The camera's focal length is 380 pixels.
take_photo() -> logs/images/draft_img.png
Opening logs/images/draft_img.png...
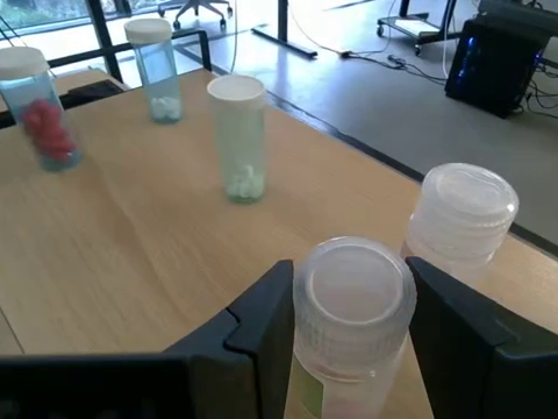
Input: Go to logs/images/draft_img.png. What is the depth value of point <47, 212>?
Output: 0.20 metres.
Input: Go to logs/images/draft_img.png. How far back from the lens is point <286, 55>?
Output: 2.84 metres.
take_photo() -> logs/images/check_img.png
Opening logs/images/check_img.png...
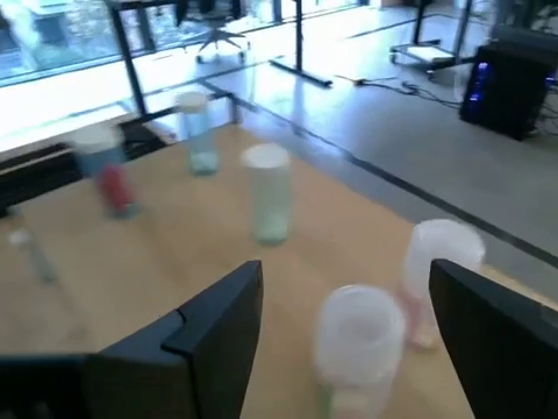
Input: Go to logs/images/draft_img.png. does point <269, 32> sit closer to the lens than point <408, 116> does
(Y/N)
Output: N.
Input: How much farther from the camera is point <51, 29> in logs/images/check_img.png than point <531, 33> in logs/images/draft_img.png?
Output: 1.11 metres.
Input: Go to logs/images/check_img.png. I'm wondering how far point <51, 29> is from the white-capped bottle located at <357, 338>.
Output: 3.78 metres.
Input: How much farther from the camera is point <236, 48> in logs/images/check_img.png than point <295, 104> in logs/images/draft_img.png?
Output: 1.30 metres.
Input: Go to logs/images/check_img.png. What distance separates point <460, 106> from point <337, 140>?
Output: 0.99 metres.
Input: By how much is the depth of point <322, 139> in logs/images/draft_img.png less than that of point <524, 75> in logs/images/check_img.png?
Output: 1.83 metres.
